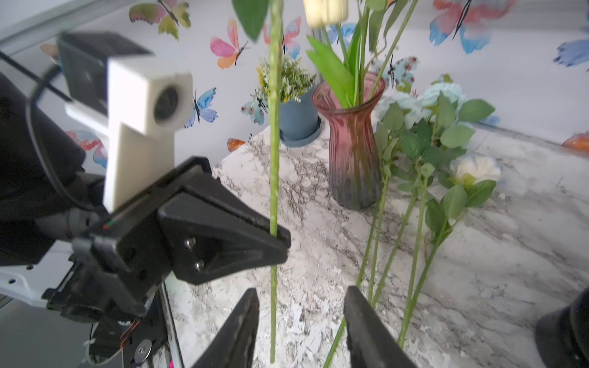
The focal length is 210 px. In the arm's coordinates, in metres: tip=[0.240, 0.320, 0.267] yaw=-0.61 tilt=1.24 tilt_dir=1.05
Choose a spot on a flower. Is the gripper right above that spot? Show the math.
Flower: pixel (471, 167)
Where the gripper would land: (345, 363)
Gap right in the image ≈ 0.246 m
Gap up in the image ≈ 0.227 m
Image right, in the arm's axes = (cos(yaw), sin(yaw)) = (cos(-0.61), sin(-0.61)) = (0.820, -0.573)
Image up, in the arm's axes = (-sin(yaw), cos(yaw)) = (0.573, 0.820)
Move = gap right × image right + gap up × image up = 0.246 × (0.820, -0.573) + 0.227 × (0.573, 0.820) = (0.332, 0.045) m
Target = tip + move = (0.240, 0.320) + (0.332, 0.045) = (0.572, 0.365) m
Distance to move = √(0.332² + 0.045²) = 0.335 m
Lined up (within 0.02 m)? 0.335 ≥ 0.02, so no
